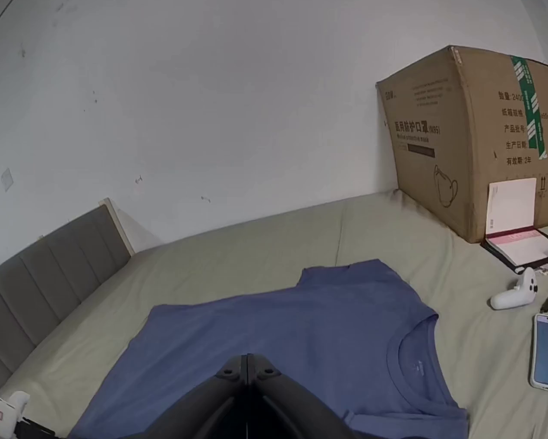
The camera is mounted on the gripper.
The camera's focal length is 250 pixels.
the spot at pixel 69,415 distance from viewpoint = 27 cm.
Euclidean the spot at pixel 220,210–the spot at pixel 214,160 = 25 cm.
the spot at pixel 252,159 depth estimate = 112 cm.
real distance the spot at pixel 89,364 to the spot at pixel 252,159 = 101 cm.
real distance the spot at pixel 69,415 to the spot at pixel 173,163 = 112 cm.
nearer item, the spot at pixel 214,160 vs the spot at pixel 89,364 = The spot at pixel 89,364.
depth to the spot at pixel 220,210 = 121 cm.
